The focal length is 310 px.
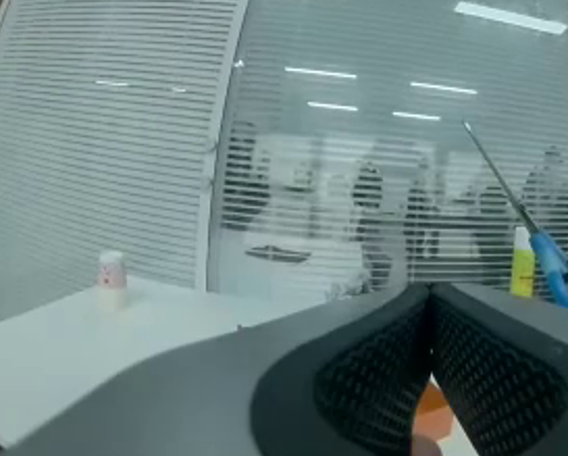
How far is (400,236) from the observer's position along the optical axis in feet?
2.587

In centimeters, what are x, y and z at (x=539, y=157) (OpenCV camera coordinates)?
(70.0, -16.7, 66.5)

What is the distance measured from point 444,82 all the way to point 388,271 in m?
0.539

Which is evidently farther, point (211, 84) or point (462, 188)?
point (211, 84)

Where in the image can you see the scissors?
(548, 263)

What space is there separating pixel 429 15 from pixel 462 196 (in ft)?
1.756

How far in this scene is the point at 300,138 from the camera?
0.805 meters

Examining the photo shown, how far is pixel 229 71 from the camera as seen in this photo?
809 mm

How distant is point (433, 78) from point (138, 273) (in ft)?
3.195

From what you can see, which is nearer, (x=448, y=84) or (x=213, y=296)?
(x=448, y=84)

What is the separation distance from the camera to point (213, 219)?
87.8 cm

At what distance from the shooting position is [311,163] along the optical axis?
80.9 cm

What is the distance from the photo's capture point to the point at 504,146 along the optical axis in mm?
685

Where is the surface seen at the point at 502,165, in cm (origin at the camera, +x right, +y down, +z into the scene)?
(57.7, -14.6, 69.6)

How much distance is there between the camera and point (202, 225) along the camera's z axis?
871 mm

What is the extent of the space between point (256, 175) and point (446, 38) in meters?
0.646

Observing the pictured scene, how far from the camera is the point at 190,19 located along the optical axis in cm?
82.1
